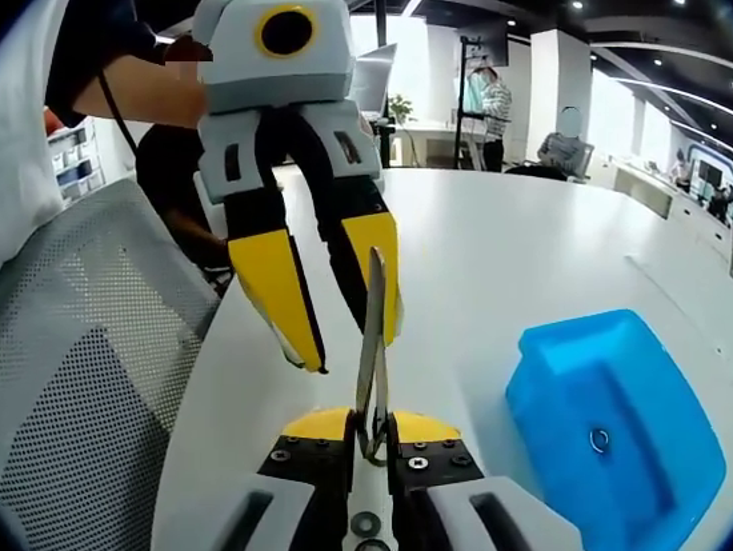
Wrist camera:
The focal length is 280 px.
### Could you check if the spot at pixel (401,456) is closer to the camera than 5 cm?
no

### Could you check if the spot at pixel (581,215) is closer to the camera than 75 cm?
yes

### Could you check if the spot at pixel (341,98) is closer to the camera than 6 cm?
no

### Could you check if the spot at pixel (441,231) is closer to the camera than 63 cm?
yes

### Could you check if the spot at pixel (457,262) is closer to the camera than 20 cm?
no

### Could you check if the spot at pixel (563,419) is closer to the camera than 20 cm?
yes

